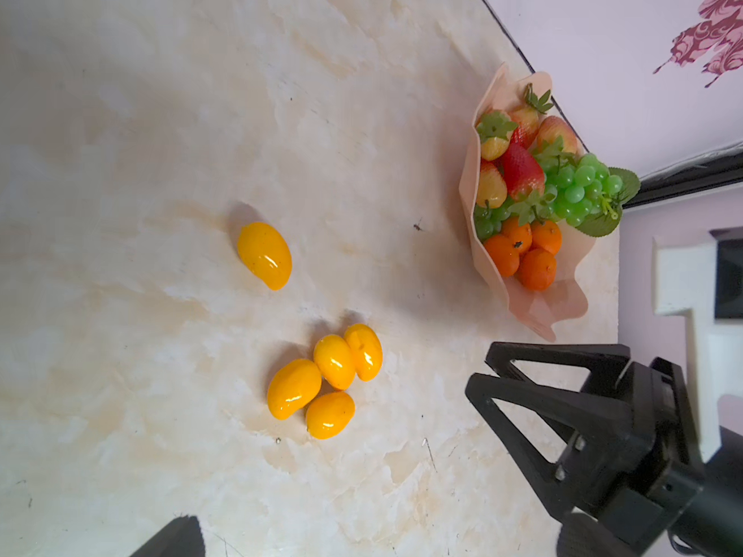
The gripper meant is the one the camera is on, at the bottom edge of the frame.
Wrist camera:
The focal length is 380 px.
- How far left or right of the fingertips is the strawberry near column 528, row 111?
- right by 15.1 centimetres
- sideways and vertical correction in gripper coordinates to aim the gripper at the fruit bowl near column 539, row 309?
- right by 17.9 centimetres; down by 8.3 centimetres
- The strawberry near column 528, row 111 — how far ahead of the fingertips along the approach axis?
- 36.1 centimetres
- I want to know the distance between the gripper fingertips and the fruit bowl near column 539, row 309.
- 37.0 centimetres
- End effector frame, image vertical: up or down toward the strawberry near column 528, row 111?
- up
